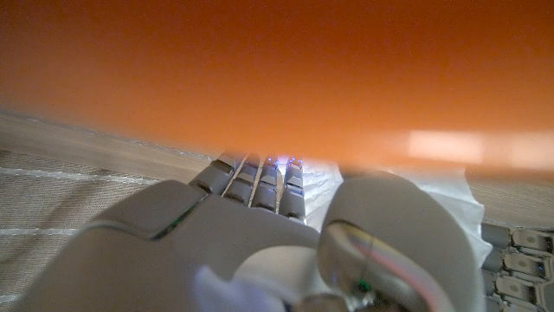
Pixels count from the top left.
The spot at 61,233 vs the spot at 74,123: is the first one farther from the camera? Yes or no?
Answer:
Yes.
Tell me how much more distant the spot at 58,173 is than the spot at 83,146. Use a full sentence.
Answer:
The distance from the camera to the spot at 58,173 exceeds that to the spot at 83,146 by 123 millimetres.
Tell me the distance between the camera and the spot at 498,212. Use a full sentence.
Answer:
Along the camera's viewing axis, the spot at 498,212 is 324 millimetres out.
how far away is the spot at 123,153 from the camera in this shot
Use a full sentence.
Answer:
From where the picture was taken, the spot at 123,153 is about 302 millimetres away.
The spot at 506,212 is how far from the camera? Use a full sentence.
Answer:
The distance between the lens and the spot at 506,212 is 319 millimetres.
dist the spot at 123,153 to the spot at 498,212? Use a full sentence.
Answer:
The vector from the spot at 123,153 to the spot at 498,212 has a length of 616 millimetres.
